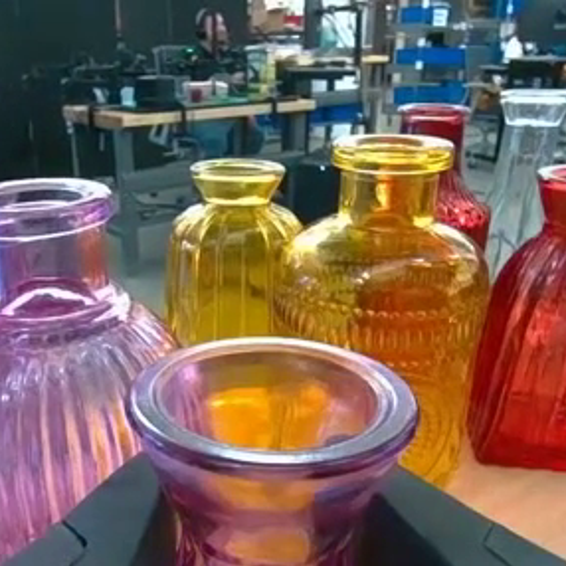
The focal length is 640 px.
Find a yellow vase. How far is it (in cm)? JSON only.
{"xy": [382, 293], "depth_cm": 17.9}
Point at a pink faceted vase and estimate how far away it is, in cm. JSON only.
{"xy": [272, 416], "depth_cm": 10.1}
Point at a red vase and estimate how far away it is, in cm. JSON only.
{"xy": [557, 353], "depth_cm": 23.7}
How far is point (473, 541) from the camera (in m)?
0.071
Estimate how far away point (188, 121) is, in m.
3.391
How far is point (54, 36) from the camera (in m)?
3.698
